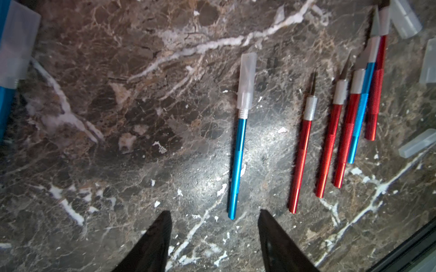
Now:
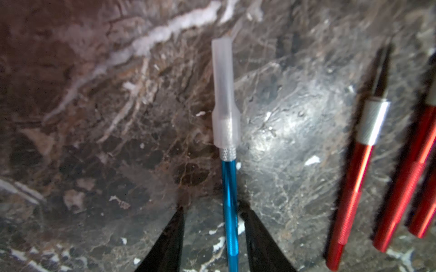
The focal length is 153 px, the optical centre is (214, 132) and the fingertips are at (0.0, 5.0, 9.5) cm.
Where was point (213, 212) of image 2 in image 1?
[221, 161]
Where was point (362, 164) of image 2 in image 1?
[307, 133]
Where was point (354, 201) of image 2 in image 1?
[304, 158]
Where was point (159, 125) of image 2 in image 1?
[200, 94]
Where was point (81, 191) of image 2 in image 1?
[135, 135]
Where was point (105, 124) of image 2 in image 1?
[167, 88]
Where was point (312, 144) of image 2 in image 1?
[282, 119]
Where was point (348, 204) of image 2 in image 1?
[300, 159]
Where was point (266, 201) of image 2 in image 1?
[255, 156]
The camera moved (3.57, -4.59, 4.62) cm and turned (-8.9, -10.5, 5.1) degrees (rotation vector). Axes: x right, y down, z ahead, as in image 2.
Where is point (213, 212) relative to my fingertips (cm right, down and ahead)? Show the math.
Same point in image 1: (221, 161)
Lens distortion: small
With the camera's turn undone = (221, 161) rotated by (8.9, 10.5, -5.1) degrees = (251, 135)
Disparity in y = 135 - 212 = -77 px
Pixels from centre = 135 - 132 = 3 px
Depth = (focal length × move down - pixels from centre × move ahead) / disparity = (153 × (-4.59) - 3 × 4.62) / (-77) = (-702.27 - 13.86) / (-77) = -716.13 / (-77) = 9.3 cm
Right of the camera ≈ 0.0 cm
Down from the camera ≈ 4.6 cm
From the fingertips = (right, down, depth) - fingertips = (0.0, 4.6, 9.3) - (0.0, 5.0, 9.5) = (0.0, -0.4, -0.2) cm
Between the fingers? yes
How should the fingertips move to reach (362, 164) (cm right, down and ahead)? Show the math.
Same point in image 1: (307, 133)
Lens distortion: small
With the camera's turn undone = (307, 133) rotated by (8.9, 10.5, -5.1) degrees = (351, 96)
Disparity in y = 96 - 164 = -68 px
Pixels from centre = 96 - 132 = -36 px
Depth = (focal length × move down - pixels from centre × move ahead) / disparity = (153 × (-4.59) - (-36) × 4.62) / (-68) = (-702.27 - (-166.32)) / (-68) = -535.95 / (-68) = 7.9 cm
Right of the camera = (x - centre x) × depth / focal length = (362 - 214) × 7.9 / 153 = 7.6 cm
Down from the camera = (y - centre y) × depth / focal length = (164 - 132) × 7.9 / 153 = 1.7 cm
From the fingertips = (right, down, depth) - fingertips = (7.6, 1.7, 7.9) - (0.0, 5.0, 9.5) = (7.6, -3.3, -1.6) cm
Between the fingers? no
